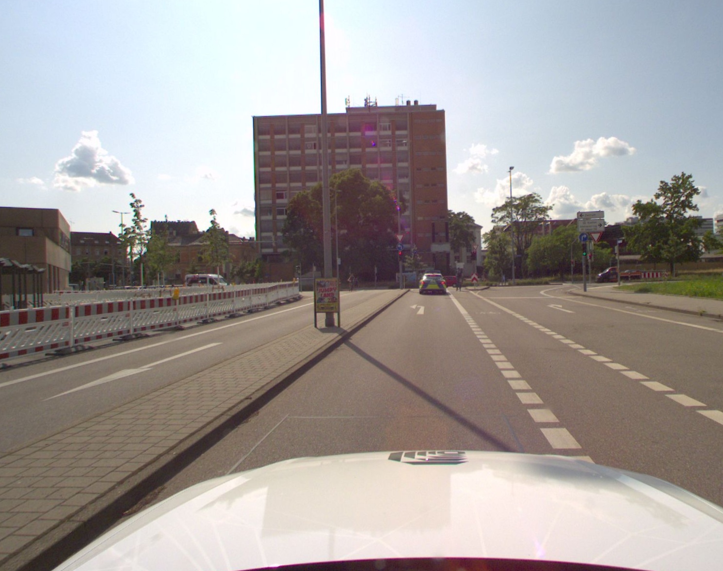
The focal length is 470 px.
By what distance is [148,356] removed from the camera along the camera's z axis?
10213 millimetres

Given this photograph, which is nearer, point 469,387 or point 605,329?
point 469,387

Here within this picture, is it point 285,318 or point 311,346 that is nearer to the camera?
point 311,346

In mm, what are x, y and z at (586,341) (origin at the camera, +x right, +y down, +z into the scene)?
(5017, 1224, 9884)

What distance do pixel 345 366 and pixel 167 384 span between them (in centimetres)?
273

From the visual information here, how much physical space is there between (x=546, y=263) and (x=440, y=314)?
6079 cm

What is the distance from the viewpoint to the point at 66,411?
607 centimetres

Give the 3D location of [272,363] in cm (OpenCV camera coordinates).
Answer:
(-134, 121, 769)

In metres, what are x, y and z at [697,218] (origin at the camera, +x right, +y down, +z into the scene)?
(46.94, -9.14, 59.84)

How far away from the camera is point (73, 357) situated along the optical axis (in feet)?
35.8

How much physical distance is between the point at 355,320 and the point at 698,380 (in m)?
9.43

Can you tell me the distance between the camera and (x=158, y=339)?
1346cm

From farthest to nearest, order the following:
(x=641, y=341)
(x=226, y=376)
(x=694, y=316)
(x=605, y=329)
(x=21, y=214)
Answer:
(x=21, y=214), (x=694, y=316), (x=605, y=329), (x=641, y=341), (x=226, y=376)

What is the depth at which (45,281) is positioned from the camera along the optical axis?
32.9m

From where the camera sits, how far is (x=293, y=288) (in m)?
30.6

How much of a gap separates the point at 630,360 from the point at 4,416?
8883 mm

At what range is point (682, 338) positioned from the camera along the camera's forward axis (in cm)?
987

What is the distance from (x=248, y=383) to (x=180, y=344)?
6.09 metres

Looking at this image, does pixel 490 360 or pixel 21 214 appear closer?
pixel 490 360

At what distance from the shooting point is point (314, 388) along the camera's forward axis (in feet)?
21.4

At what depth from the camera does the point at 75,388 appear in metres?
7.40

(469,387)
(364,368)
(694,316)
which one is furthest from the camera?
(694,316)

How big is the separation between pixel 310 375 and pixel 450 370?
86.0 inches
